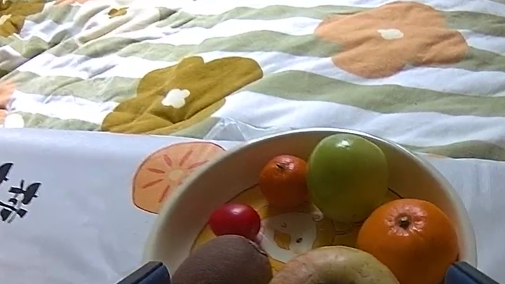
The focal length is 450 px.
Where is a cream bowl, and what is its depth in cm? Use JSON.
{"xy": [442, 183], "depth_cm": 27.4}
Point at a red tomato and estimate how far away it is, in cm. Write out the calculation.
Location: (235, 220)
Endpoints: (210, 216), (261, 225)
Size in the image = sqrt((261 - 210)^2 + (225 - 216)^2) = 52 px
Physical size ≈ 3.5 cm
Distance from the camera = focal length * physical size / size in the image = 450 * 3.5 / 52 = 30.3 cm
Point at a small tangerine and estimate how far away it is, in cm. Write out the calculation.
Location: (284, 180)
Endpoints: (282, 154), (282, 211)
Size in the image = 211 - 154 = 57 px
Physical size ≈ 3.9 cm
Distance from the camera = focal length * physical size / size in the image = 450 * 3.9 / 57 = 30.8 cm
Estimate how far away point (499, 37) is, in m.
0.78
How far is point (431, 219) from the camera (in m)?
0.24
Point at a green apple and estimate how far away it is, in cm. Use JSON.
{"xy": [347, 177], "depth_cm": 27.3}
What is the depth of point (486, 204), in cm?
29.9
